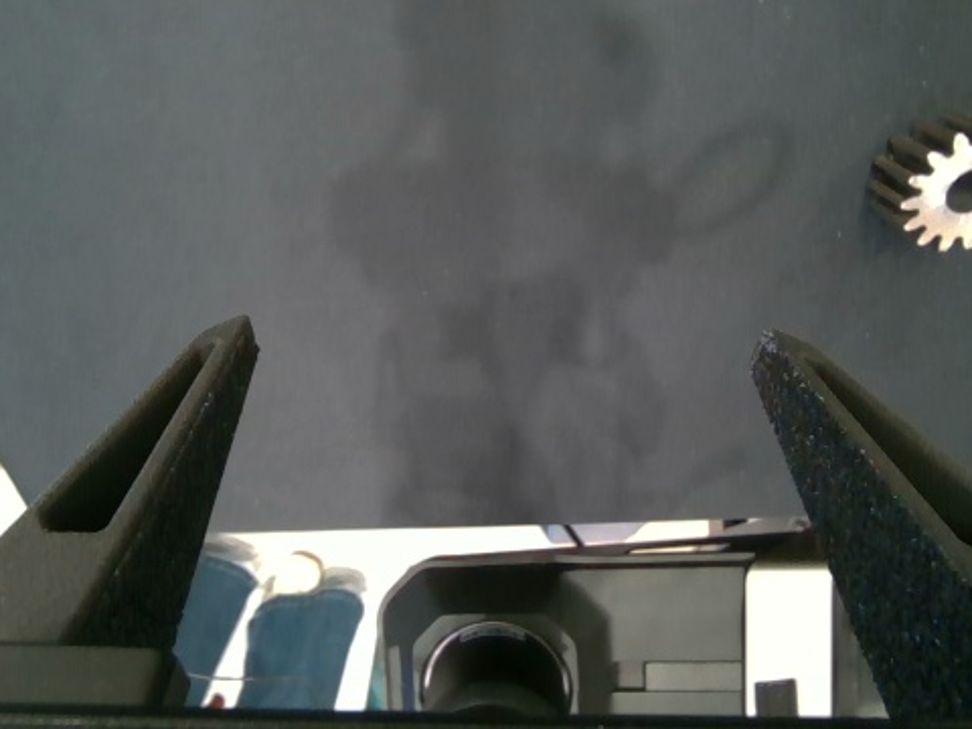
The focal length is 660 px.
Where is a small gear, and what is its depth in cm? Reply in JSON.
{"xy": [950, 183], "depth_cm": 21.6}
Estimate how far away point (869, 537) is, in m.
0.09
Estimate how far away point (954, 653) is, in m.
0.07
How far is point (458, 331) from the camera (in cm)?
28.6
